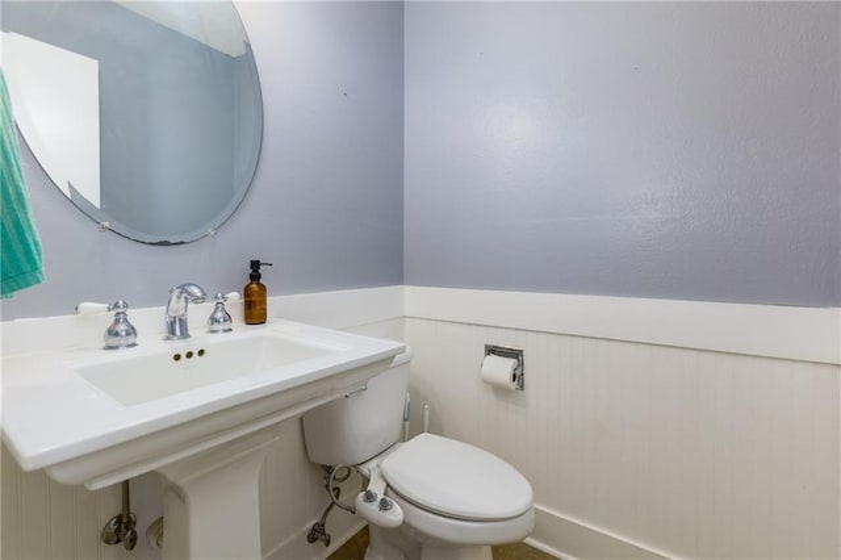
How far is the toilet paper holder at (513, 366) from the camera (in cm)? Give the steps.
Edges: (503, 346), (503, 387)
Physical size: about 14.3 cm
Size in pixels = 387 - 346 = 41 px
Focal length: about 400 px
Depth = focal length * physical size / size in pixels = 400 * 14.3 / 41 = 139.5 cm
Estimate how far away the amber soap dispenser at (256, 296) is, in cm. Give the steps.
Edges: (260, 260), (253, 324)
Physical size: about 17.5 cm
Size in pixels = sqrt((260 - 253)^2 + (324 - 260)^2) = 64 px
Depth = focal length * physical size / size in pixels = 400 * 17.5 / 64 = 109.4 cm
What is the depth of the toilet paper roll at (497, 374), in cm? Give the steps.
Edges: (480, 372), (517, 372)
Physical size: about 12.7 cm
Size in pixels = 517 - 480 = 37 px
Depth = focal length * physical size / size in pixels = 400 * 12.7 / 37 = 137.3 cm
